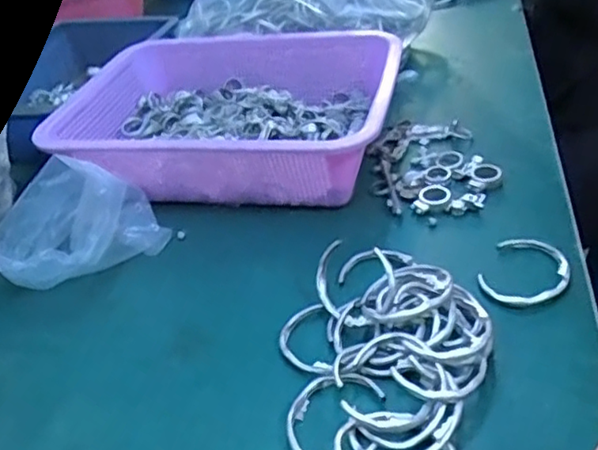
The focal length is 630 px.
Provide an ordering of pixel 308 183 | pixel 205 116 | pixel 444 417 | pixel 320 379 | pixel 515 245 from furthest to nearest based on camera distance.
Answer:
pixel 205 116 → pixel 308 183 → pixel 515 245 → pixel 320 379 → pixel 444 417

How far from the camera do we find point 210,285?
1.619 feet

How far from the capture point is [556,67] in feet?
2.702

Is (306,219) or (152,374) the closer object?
(152,374)

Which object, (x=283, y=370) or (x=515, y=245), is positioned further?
(x=515, y=245)

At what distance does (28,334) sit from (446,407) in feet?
1.000

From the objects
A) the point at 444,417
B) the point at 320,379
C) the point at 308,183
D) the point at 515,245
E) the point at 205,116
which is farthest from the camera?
the point at 205,116

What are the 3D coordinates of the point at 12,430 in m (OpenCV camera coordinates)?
(-0.180, 0.129, 0.395)

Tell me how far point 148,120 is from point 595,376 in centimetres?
45.8

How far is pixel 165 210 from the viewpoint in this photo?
56.5cm

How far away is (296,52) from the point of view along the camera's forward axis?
650 mm

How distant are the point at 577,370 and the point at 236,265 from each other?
0.259 m

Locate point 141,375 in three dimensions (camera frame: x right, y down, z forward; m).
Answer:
(-0.106, 0.101, 0.423)

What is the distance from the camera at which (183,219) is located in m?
0.558

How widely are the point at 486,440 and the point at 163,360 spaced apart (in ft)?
0.707

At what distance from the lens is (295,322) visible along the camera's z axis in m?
0.433

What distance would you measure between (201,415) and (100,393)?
73mm

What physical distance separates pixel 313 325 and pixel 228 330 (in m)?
0.062

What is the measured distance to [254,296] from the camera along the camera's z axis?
1.548ft

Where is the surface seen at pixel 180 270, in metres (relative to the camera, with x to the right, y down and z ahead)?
(-0.096, 0.037, 0.510)

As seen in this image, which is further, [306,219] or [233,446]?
[306,219]

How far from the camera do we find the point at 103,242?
1.581ft

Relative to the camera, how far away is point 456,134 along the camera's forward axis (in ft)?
1.962
